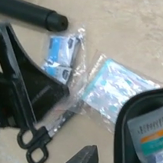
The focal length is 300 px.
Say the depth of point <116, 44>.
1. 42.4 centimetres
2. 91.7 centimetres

1. 42.4 centimetres

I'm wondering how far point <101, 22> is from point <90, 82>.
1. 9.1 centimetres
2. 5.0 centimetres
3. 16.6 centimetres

1. 9.1 centimetres

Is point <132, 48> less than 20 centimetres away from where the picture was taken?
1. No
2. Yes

1. No

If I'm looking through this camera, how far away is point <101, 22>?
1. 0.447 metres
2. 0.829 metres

1. 0.447 metres

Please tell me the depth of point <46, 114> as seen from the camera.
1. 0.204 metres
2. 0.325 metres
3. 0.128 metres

2. 0.325 metres

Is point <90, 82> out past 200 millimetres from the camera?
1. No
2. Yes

2. Yes

